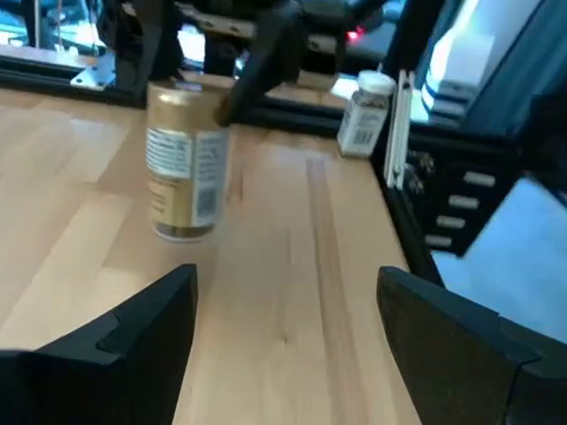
If both were the same real size, which would look bigger in the photo: the tan-lidded jar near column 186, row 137 or the lid?
Answer:
the tan-lidded jar
When the lid is spotted after the tan-lidded jar during a straight side-to-side glance across the photo, toward which side, right or left, is the glance moving?
Answer:
right
If this camera image were flipped horizontally once, which side of the lid would the tan-lidded jar be on: right or left?
Answer:
right
To bring the camera into contact with one of the tan-lidded jar or the lid, which needs more travel?
Answer:
the lid
